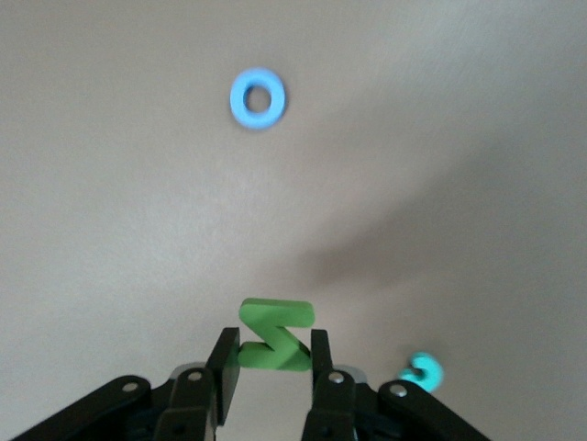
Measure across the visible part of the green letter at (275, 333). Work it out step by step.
True size ≈ 3.2 cm
Edges: (273, 369), (278, 299)
Size in the image = √((278 − 273)² + (369 − 299)²) = 70 px
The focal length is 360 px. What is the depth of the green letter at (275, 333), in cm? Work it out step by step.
Distance from the camera = focal length × true size / size in the image = 360 × 3.2 / 70 = 16.5 cm
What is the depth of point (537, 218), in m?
0.21
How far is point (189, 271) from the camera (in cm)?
22.5
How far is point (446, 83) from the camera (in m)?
0.20
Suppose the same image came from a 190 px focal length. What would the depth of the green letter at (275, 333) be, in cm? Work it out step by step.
Distance from the camera = focal length × true size / size in the image = 190 × 3.2 / 70 = 8.7 cm
